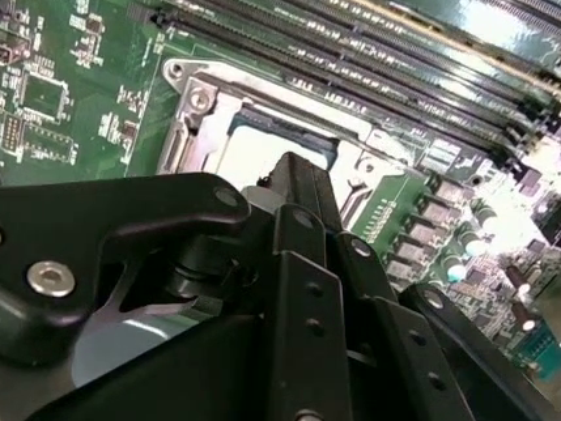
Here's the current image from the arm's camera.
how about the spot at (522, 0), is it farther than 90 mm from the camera Yes
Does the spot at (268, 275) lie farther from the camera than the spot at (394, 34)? No
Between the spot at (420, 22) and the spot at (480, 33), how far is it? 22 mm
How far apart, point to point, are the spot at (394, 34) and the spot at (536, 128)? 65 mm
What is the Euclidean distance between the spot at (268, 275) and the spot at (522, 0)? 135 mm
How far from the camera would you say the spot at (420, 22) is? 183 mm
